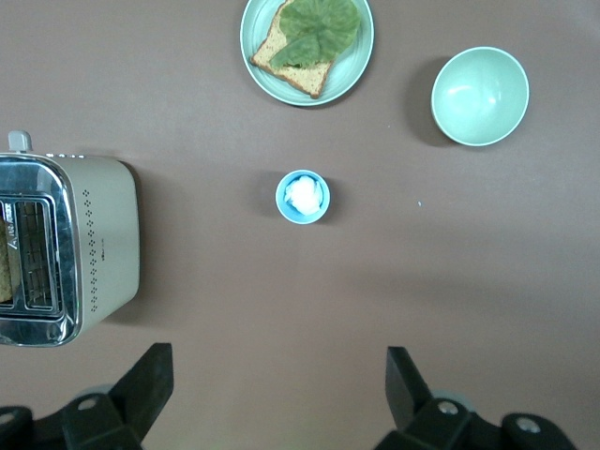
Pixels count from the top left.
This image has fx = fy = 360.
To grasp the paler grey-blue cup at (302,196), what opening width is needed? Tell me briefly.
About 80 millimetres across.
